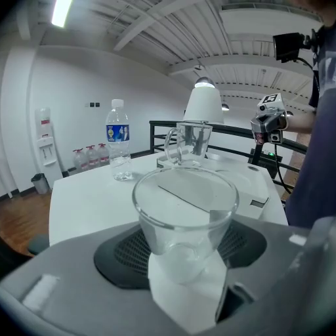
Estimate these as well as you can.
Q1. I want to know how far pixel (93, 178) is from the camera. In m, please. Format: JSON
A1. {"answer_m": 0.290}

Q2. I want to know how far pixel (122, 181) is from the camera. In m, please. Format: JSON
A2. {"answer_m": 0.290}

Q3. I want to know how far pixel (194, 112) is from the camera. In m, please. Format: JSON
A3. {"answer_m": 0.404}

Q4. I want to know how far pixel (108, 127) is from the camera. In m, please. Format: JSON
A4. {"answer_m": 0.226}

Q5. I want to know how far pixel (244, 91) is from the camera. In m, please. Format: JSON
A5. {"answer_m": 2.372}

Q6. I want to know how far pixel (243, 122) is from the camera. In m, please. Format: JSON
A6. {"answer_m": 3.397}

